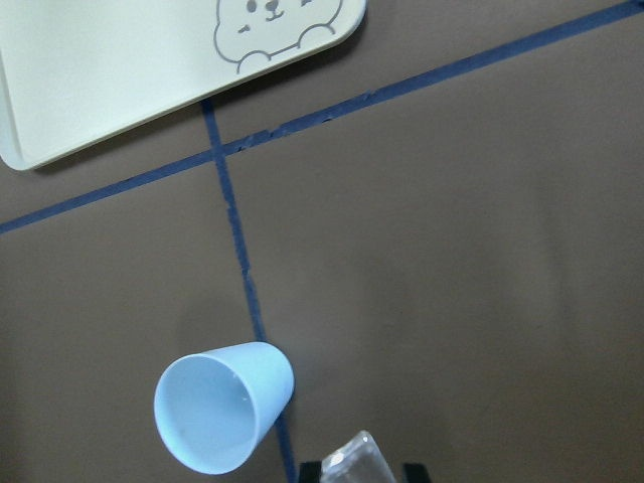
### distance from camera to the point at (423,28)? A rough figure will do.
0.33 m.

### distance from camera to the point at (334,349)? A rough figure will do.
0.36 m.

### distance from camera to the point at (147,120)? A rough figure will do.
0.40 m.

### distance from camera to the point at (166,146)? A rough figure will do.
0.40 m.

